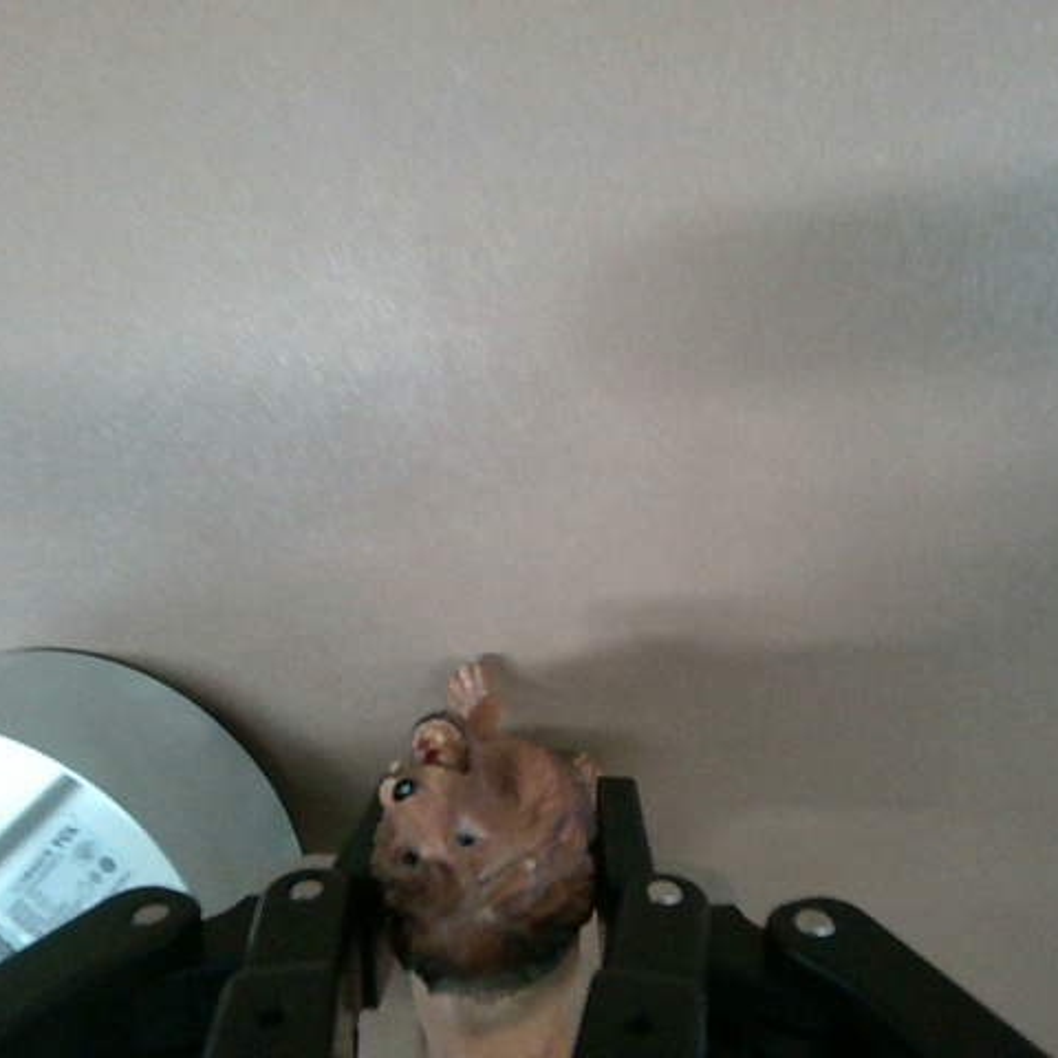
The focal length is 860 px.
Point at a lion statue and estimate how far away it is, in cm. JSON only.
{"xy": [490, 851], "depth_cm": 12.1}
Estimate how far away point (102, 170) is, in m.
0.167
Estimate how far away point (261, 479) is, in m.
0.178
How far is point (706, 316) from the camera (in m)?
0.157
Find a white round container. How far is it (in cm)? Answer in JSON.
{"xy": [27, 814], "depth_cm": 17.1}
